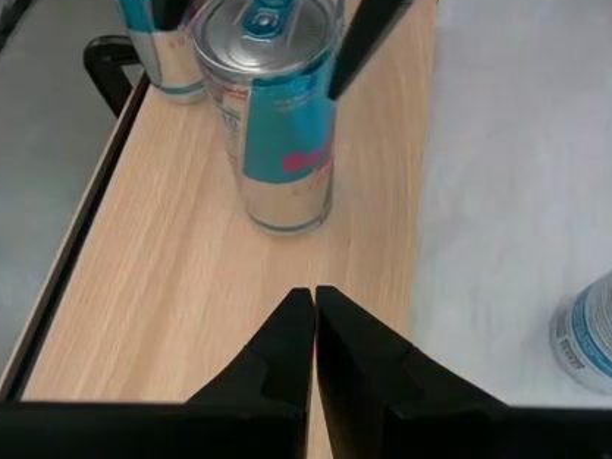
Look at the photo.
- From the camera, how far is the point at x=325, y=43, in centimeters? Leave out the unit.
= 16.1
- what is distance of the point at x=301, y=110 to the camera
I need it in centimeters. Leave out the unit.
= 17.5
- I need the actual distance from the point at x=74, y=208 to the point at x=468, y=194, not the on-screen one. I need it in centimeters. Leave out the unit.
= 127.1
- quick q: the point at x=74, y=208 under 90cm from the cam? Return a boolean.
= False
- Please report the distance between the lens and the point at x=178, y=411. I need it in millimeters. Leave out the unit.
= 35
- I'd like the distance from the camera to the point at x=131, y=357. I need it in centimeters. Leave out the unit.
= 24.5
